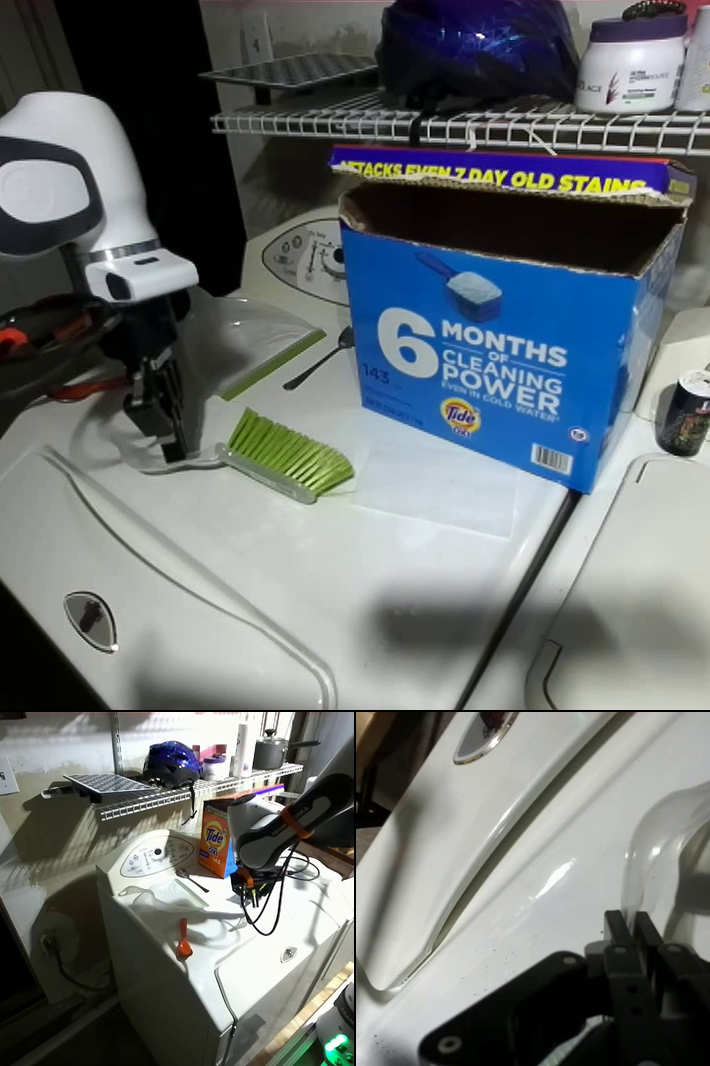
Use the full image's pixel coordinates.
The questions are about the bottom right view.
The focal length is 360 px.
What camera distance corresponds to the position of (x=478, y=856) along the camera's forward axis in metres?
0.274

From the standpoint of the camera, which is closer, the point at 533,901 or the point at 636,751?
the point at 636,751

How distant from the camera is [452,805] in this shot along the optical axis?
29.3 centimetres

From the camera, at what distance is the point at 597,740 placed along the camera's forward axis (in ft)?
0.730

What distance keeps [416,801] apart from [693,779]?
235 mm

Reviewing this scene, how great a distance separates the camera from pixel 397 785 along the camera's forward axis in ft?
4.165

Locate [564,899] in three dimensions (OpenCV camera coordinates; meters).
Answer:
(0.020, 0.007, 0.233)

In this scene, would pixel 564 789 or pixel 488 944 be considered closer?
pixel 564 789

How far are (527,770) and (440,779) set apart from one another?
0.308ft

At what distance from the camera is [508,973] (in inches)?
10.89

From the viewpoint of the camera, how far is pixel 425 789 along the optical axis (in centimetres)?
31.6

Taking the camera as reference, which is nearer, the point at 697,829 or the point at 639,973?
the point at 639,973

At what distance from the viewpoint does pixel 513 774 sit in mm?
248

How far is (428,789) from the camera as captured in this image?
0.313m

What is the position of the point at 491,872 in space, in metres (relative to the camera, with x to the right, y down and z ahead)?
(-0.032, -0.013, 0.287)

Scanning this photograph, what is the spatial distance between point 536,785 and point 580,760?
0.032 meters
